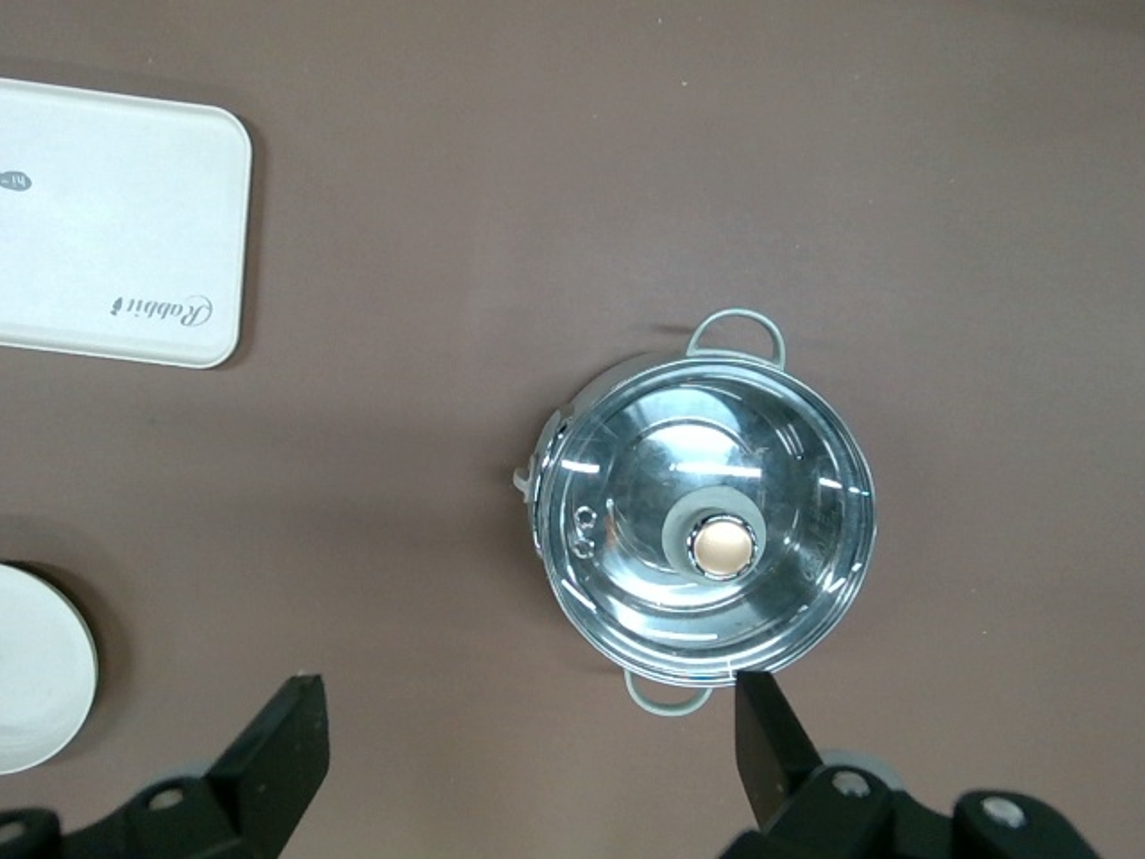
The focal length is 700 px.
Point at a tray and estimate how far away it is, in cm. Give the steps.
Pixel: (106, 222)
Opposite edges: (108, 357), (129, 95)
Apparent size = √((129 - 108)² + (357 - 95)²) = 263 px
Actual size ≈ 22.6 cm
Distance = focal length · actual size / apparent size = 700 · 22.6 / 263 = 60.2 cm
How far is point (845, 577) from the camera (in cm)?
52.3
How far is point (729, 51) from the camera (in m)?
0.59
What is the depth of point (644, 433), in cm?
58.8
